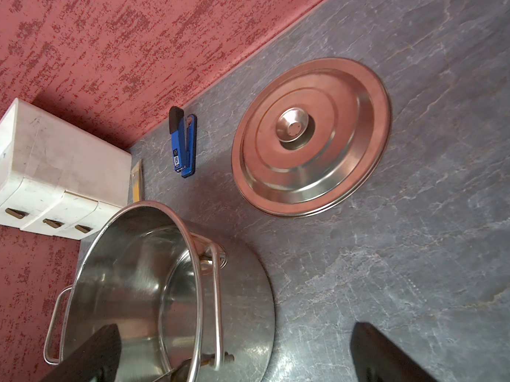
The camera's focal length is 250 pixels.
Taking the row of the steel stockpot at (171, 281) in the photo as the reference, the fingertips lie below it.
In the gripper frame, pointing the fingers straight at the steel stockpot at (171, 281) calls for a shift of 12 cm left and 26 cm down.
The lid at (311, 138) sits 34 cm from the gripper's fingertips.
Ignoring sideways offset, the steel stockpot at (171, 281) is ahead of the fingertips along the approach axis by 30 cm.
